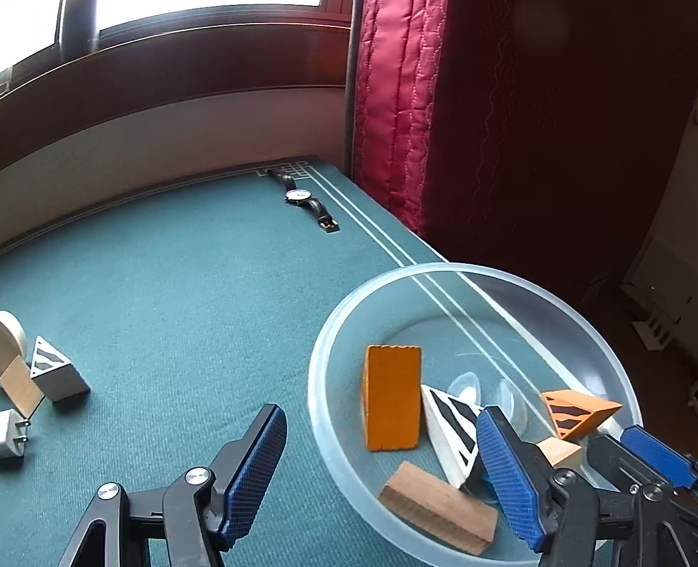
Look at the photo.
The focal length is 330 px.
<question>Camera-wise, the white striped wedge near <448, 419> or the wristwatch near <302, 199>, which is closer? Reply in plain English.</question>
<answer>Should be the white striped wedge.</answer>
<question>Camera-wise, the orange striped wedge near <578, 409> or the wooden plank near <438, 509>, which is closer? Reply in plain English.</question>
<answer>Should be the wooden plank.</answer>
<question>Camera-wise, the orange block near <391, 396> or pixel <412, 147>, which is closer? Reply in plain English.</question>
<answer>Should be the orange block near <391, 396>.</answer>
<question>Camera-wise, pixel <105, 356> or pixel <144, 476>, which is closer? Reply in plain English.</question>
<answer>Should be pixel <144, 476>.</answer>
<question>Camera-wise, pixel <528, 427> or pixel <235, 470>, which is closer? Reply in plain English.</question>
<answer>Should be pixel <235, 470>.</answer>
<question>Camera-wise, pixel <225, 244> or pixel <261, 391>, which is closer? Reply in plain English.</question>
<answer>Should be pixel <261, 391>.</answer>
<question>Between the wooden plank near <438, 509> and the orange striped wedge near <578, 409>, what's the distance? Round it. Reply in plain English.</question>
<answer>My estimate is 12 cm.</answer>
